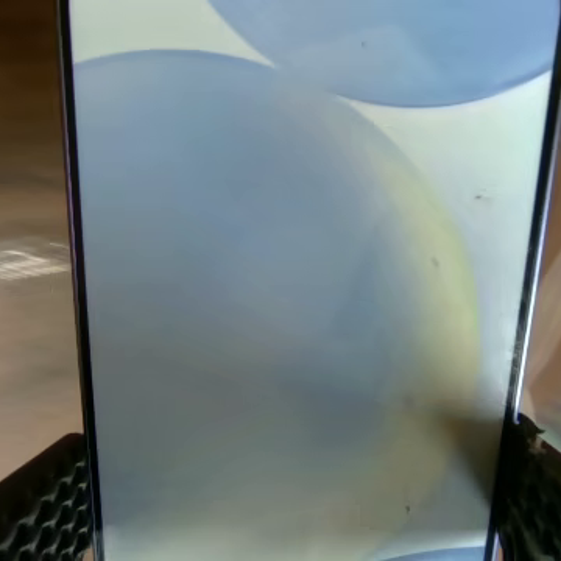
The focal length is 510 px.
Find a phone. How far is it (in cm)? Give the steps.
Pixel: (310, 137)
Edges: (75, 280), (535, 280)
Size in pixels = 535 - 75 = 460 px
Physical size ~ 7.4 cm
Depth = focal length * physical size / size in pixels = 510 * 7.4 / 460 = 8.2 cm
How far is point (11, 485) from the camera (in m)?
0.070
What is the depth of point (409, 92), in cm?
7.5
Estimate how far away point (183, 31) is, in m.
0.073
